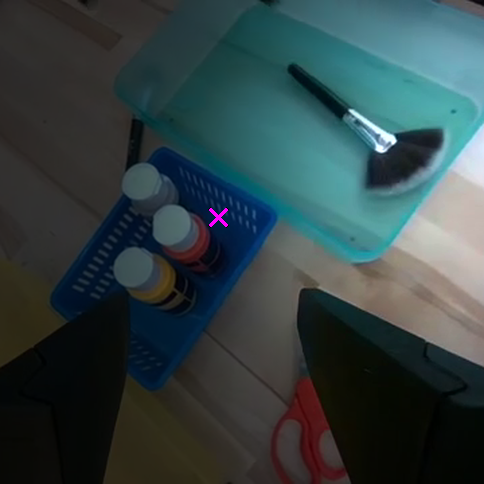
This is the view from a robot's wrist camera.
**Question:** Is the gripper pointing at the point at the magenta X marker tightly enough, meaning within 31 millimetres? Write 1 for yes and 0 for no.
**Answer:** 0

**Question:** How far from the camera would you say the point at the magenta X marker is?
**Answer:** 374 millimetres

